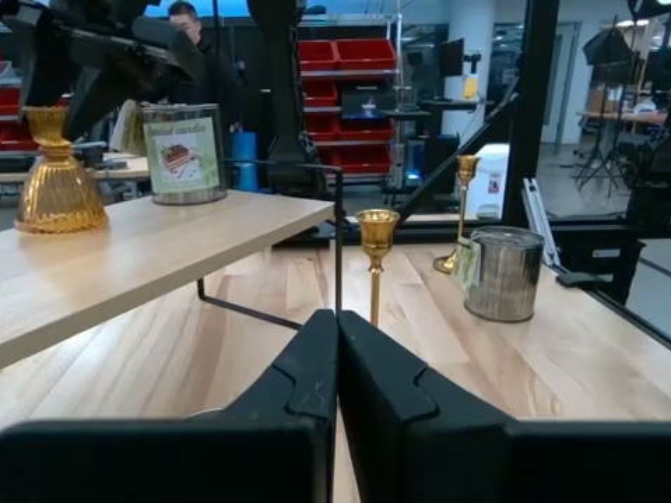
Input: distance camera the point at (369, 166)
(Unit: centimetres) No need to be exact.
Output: 337 centimetres, roughly.
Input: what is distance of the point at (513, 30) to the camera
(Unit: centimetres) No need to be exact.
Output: 381 centimetres from the camera.
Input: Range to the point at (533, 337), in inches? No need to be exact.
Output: It's roughly 19 inches from the lens.
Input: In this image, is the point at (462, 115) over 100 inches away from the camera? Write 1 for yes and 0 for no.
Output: 1
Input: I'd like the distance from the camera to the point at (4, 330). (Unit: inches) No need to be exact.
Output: About 8 inches.
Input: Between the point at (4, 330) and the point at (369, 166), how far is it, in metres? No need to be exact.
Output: Approximately 3.26 metres.
